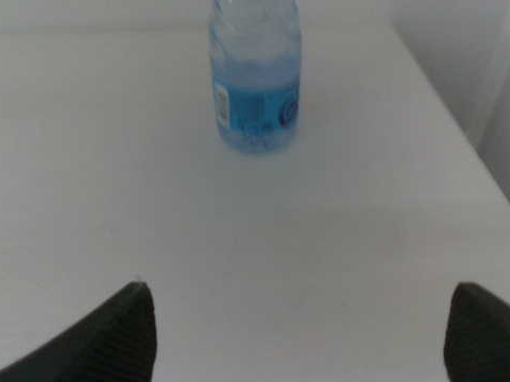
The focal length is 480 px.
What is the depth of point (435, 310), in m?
0.282
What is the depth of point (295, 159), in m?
0.377
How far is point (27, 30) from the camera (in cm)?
54.1
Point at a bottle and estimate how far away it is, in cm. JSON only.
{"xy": [254, 27], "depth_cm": 31.0}
